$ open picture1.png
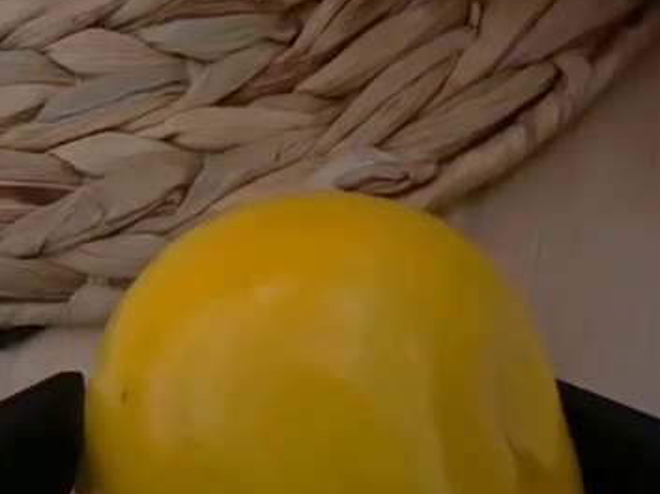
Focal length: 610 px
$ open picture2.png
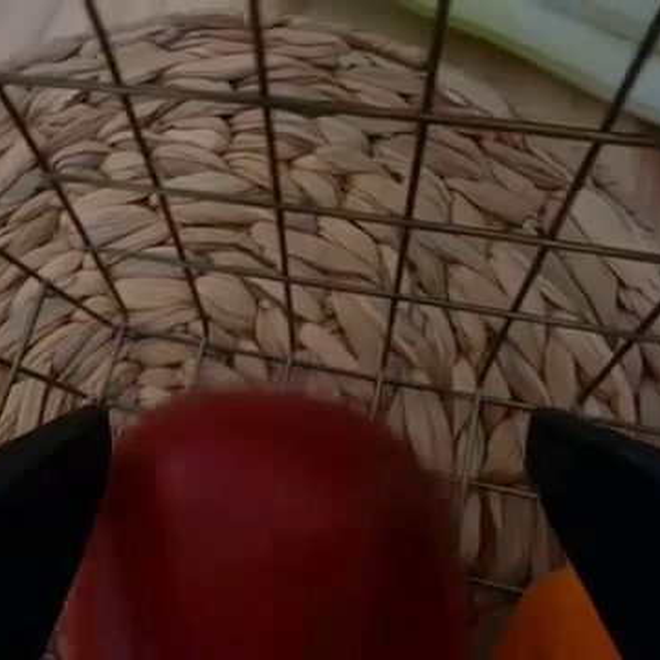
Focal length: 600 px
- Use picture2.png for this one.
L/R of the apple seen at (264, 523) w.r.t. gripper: left
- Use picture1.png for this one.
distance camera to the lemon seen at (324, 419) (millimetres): 79
